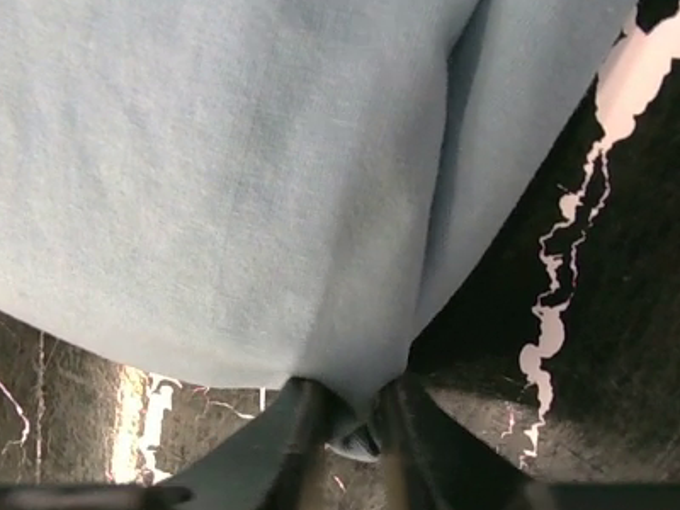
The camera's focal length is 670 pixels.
Operator: Distance of point [446, 208] from the lens? Tell me briefly.
Robot: 12 centimeters.
Operator: Identify the one closer to the camera: point [75, 215] or point [480, 135]. Answer in a sentence.
Robot: That would be point [480, 135].
Operator: Which one is more in the foreground, point [566, 2] or point [271, 383]? Tell me briefly.
Robot: point [566, 2]
Operator: Give me the range from the camera to point [85, 206]. Answer in a sentence.
Robot: The camera is 14 centimeters from point [85, 206].
Operator: how far is point [85, 206] from point [480, 135] in real life
Answer in a sentence.
Robot: It's about 8 centimeters.
Operator: Please tell me the depth of point [597, 470] as seen from the camera. Tell me briefly.
Robot: About 14 centimeters from the camera.
Operator: What is the direct line distance between point [271, 383] and point [597, 470]? Tell me briefly.
Robot: Roughly 7 centimeters in a straight line.
